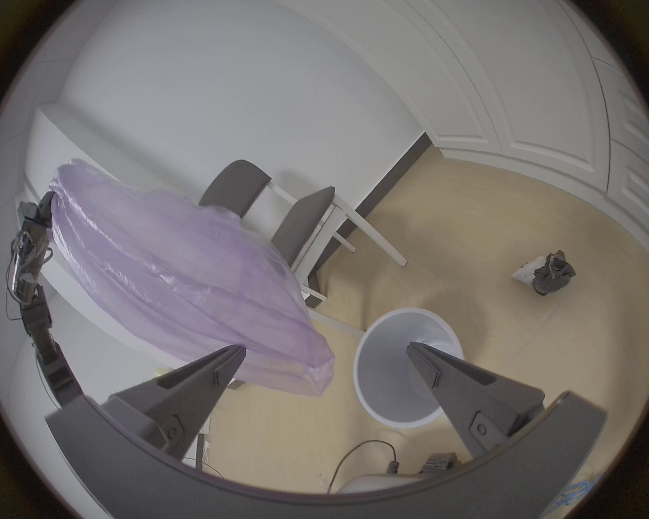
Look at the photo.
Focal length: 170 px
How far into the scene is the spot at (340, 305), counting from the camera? approximately 34.4 inches
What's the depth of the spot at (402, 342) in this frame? approximately 16.4 inches
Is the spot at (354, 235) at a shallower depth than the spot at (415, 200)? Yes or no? no
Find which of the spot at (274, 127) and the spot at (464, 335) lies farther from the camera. the spot at (274, 127)
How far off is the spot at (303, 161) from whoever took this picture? approximately 34.2 inches
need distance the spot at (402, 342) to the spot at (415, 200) approximately 27.7 inches
